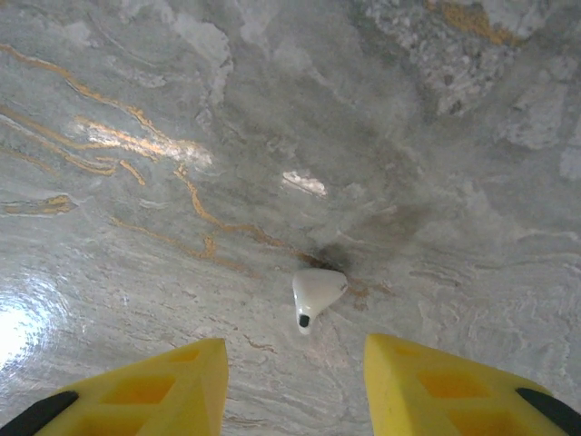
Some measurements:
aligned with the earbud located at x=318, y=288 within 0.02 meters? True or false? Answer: true
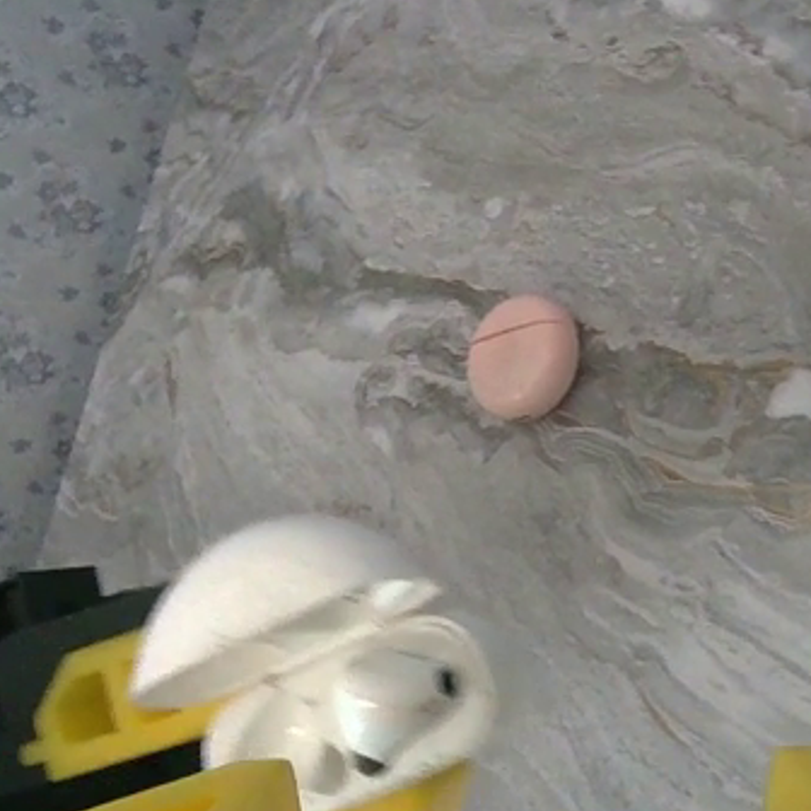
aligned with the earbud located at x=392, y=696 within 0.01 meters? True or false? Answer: false
